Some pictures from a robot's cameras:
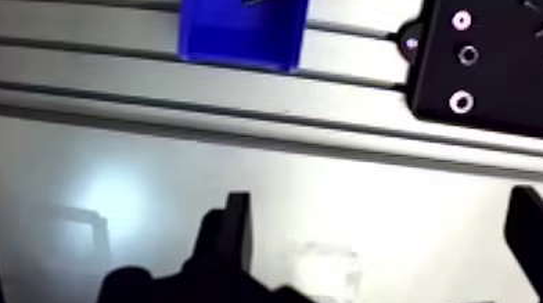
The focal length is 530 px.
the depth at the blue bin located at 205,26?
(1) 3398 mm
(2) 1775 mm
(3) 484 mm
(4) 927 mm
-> 3
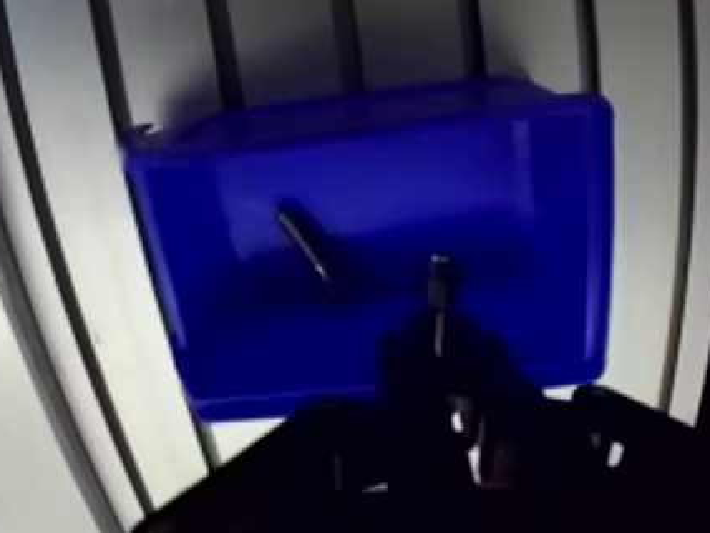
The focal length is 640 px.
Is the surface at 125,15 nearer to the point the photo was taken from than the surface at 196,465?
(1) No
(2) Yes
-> 2
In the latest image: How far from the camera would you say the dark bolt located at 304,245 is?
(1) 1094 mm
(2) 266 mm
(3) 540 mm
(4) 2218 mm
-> 2
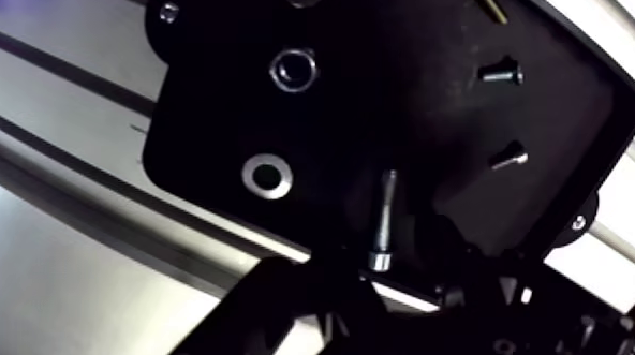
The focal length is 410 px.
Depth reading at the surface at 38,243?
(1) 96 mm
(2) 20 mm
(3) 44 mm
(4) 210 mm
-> 4
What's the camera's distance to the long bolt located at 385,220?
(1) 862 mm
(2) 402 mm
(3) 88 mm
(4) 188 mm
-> 4
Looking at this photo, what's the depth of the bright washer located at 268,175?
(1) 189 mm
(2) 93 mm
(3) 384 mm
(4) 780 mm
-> 1
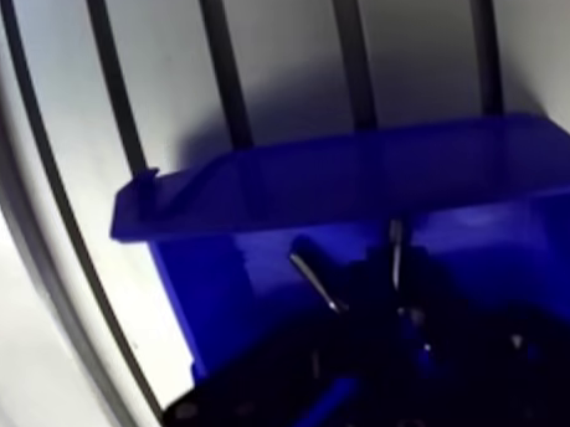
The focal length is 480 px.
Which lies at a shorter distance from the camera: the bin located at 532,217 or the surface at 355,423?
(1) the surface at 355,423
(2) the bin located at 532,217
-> 1
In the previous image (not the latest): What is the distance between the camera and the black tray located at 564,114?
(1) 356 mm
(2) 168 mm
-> 2
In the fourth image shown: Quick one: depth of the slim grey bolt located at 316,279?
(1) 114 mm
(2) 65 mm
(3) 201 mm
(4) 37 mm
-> 3
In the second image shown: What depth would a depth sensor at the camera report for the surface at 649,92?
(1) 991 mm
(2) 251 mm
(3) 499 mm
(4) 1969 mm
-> 2
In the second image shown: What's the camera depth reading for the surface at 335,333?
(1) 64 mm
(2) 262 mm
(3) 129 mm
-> 2
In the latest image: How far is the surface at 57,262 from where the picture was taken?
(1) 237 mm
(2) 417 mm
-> 1
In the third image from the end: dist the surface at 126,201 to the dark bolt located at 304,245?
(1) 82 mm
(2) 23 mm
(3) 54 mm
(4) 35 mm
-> 1
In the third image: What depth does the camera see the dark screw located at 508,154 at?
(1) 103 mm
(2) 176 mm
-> 2
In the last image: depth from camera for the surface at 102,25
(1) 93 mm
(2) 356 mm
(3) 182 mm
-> 3
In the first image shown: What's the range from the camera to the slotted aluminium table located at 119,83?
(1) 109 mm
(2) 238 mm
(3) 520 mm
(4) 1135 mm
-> 3
